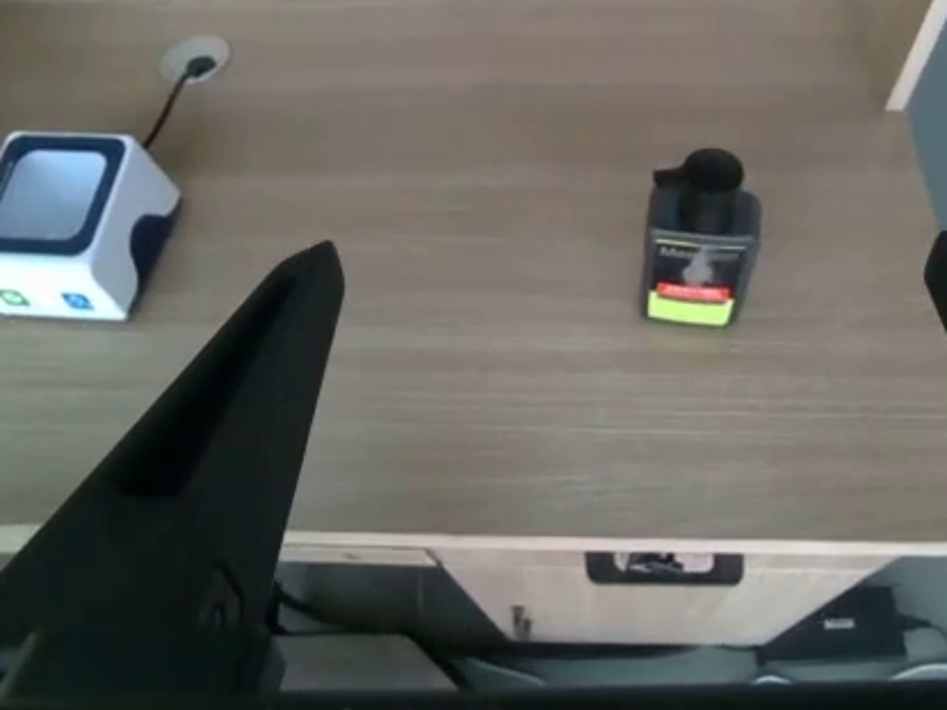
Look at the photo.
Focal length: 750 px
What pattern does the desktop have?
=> It has a brownish-grey wood grain with fine streaks.
Estimate the camera's range to the object at <701, 245>. Answer in a sentence.
=> The object at <701, 245> appears at a camera distance of 39.9 centimetres.
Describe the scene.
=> A wood-grain desk is seen from above, with a dark pump bottle on the right and a white and dark blue boxy device on the left. A cable runs from behind the device to a round hole in the desk. Black gripper fingers show at the edges, and a drawer or cabinet front is visible below the desk.
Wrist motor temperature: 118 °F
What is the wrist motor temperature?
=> 118 °F
Grasp planning: width of the object at <701, 245>? Answer in a sentence.
=> The width across the object at <701, 245> works out to 5.9 centimetres.
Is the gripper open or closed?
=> It's open.
